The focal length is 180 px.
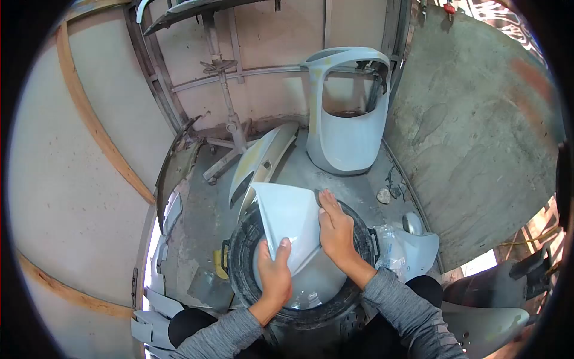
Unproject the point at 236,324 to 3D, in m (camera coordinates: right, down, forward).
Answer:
(-0.090, 0.233, 0.234)

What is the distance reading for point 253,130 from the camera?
114.8 centimetres

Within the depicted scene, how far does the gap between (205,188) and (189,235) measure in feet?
0.962

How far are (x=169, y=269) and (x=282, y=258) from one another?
0.741 meters

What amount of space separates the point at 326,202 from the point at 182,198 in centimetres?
89.7

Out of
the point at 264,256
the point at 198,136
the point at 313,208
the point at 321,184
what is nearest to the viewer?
the point at 264,256

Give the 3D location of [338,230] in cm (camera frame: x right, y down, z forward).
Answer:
(9.0, 8.3, 32.6)

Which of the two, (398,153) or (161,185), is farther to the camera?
(398,153)

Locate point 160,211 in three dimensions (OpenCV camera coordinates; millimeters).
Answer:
(-652, 132, 747)

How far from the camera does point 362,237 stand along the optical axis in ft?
1.885

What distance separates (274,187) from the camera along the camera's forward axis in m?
0.392

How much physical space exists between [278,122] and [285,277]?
1092 mm

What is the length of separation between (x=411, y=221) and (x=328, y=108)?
874 millimetres

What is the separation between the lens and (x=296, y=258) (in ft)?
1.088

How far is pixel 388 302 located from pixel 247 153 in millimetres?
845

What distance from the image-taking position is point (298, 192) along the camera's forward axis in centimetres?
38.3

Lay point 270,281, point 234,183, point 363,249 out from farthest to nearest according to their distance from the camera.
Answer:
point 234,183
point 363,249
point 270,281

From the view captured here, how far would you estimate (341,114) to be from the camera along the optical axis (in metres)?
1.212

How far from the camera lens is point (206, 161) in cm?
108.8

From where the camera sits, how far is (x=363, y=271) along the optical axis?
30.1 centimetres

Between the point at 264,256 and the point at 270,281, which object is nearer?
the point at 270,281

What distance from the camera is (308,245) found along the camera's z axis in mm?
346

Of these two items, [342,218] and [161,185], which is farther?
[161,185]
